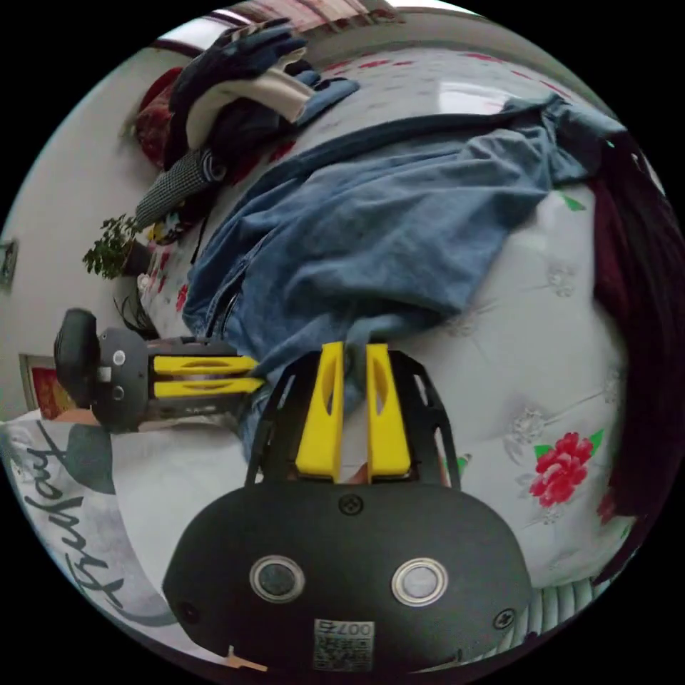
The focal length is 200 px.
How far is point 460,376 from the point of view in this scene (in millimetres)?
161

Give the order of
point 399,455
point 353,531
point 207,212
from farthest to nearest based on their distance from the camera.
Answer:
point 207,212, point 399,455, point 353,531

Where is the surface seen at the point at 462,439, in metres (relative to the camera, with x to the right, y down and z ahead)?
(0.106, 0.081, 0.155)

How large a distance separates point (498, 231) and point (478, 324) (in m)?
0.097

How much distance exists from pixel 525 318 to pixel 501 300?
0.028m

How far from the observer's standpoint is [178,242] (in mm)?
562

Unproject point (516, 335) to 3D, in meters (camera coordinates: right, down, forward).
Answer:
(0.151, -0.012, 0.141)

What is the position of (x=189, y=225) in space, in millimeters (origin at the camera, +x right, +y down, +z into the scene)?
(-525, -415, 478)

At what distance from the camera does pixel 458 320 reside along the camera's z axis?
0.164m

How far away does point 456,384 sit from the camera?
0.162 m

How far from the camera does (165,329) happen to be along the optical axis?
0.475 m

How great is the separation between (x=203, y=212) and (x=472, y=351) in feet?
2.502

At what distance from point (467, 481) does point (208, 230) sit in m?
0.734

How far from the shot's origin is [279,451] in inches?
2.54

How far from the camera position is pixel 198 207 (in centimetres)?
43.5

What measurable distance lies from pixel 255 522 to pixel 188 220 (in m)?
0.788

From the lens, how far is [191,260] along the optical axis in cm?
45.5

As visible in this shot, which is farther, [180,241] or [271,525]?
[180,241]

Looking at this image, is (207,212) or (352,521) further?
(207,212)

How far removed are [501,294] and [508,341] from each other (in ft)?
0.141

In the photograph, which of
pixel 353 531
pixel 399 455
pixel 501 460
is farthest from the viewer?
pixel 501 460

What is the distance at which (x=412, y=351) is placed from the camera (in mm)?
181

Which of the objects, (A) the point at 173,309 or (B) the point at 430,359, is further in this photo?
(A) the point at 173,309
